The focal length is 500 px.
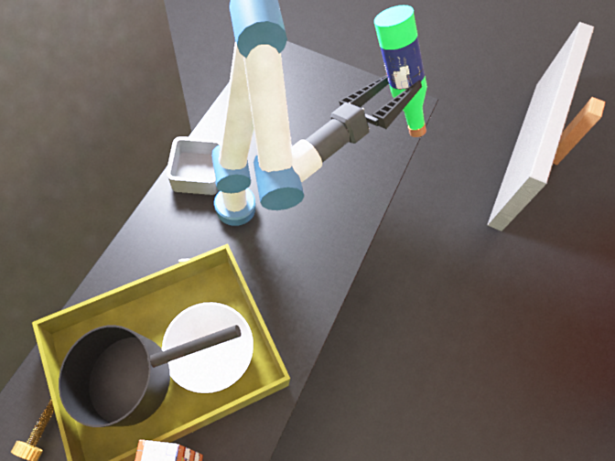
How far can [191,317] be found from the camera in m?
1.00

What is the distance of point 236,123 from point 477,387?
1.30m

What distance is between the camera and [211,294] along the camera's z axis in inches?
41.29

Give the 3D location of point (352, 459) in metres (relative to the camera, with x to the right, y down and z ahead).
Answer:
(0.140, 0.714, 1.564)

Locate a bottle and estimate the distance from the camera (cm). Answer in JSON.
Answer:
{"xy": [403, 60], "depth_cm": 81.3}

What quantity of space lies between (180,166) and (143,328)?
1.312 feet

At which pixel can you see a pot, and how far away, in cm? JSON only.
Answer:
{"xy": [121, 374], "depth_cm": 93.2}

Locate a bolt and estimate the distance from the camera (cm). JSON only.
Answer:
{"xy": [29, 446], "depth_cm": 86.1}

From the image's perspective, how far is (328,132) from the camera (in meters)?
0.80

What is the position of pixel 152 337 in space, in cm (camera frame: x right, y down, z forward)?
(-31.6, 21.7, 99.9)

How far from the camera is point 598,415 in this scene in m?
1.69

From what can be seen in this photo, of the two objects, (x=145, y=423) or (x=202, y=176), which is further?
(x=202, y=176)

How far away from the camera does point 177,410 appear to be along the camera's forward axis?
0.94 meters

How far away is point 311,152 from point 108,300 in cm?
51.7

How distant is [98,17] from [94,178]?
0.50 meters

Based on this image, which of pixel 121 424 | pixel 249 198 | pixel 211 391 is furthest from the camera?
pixel 249 198

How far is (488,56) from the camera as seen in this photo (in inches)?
94.60

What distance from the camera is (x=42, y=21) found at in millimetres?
1101

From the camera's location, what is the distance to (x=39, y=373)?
3.123ft

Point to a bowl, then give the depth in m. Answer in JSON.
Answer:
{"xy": [213, 360], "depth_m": 0.984}

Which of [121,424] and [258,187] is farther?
[121,424]
